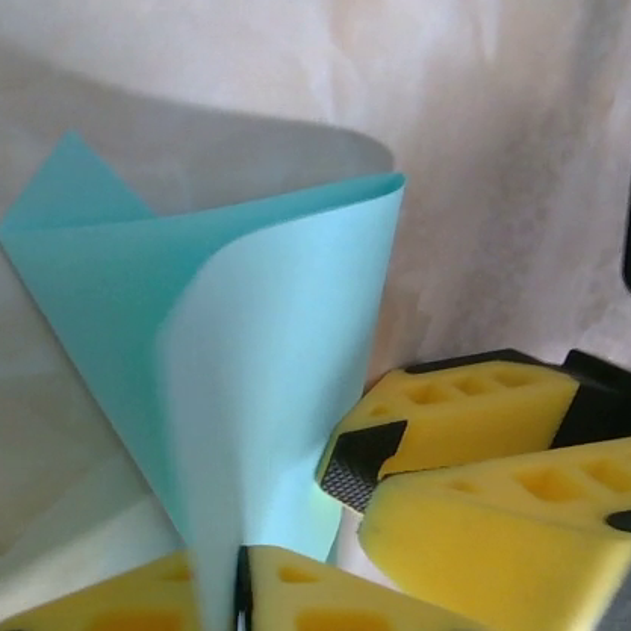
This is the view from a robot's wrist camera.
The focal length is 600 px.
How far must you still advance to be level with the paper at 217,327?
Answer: 0.016 meters
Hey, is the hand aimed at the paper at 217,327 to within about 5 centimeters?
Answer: yes
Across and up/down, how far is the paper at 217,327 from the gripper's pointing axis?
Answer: left by 0.004 meters / up by 0.035 meters
